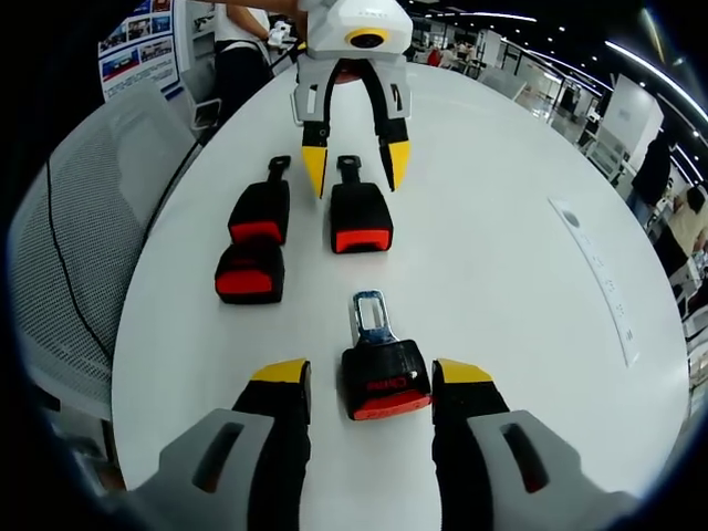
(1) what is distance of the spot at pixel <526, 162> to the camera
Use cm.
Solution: It's roughly 36 centimetres from the lens.
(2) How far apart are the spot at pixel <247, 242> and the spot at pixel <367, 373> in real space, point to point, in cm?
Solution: Looks like 14 centimetres.
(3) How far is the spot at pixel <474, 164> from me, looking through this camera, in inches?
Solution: I'd say 13 inches.
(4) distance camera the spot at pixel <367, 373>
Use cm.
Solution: It's 12 centimetres away.
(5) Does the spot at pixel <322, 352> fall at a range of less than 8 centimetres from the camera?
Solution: No
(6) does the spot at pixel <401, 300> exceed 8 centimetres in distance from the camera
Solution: Yes
